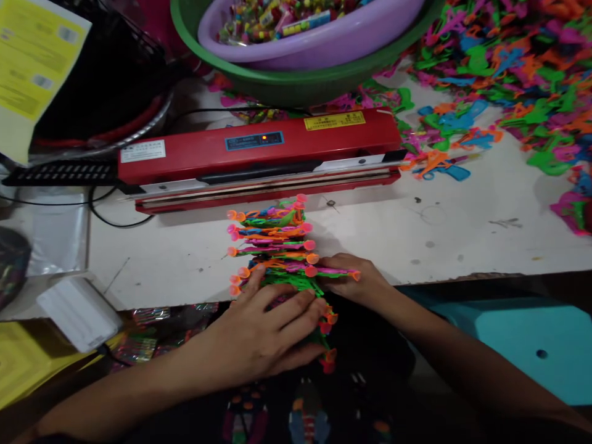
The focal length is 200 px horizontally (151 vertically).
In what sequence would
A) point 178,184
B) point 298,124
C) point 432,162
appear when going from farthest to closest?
point 432,162
point 298,124
point 178,184

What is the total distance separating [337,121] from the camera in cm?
30.2

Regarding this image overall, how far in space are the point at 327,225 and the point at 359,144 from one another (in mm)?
178

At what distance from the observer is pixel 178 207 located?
30.8 cm

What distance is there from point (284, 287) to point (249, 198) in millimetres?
194

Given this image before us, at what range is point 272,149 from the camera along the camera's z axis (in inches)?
11.55

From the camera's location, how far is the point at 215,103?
15.90 inches

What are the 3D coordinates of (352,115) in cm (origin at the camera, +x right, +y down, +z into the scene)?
(8.3, -21.3, 30.5)

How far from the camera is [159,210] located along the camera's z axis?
306mm

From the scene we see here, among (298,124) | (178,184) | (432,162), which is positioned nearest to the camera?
(178,184)

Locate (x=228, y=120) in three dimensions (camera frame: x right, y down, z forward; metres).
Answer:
(-0.142, -0.278, 0.395)

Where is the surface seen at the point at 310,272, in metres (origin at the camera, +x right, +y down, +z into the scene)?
(0.015, 0.073, 0.216)

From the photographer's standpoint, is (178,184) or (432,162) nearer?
(178,184)

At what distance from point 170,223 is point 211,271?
0.146 meters

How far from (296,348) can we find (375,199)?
0.324m

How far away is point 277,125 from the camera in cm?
29.6

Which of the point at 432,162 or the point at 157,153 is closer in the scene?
the point at 157,153

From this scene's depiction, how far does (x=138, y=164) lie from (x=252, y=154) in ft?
0.586

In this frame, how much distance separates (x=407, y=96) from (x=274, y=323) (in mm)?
553

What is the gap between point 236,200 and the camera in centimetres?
31.4

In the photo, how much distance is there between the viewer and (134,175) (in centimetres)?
28.1

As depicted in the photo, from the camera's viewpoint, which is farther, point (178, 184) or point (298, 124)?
point (298, 124)

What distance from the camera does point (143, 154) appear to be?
11.09 inches
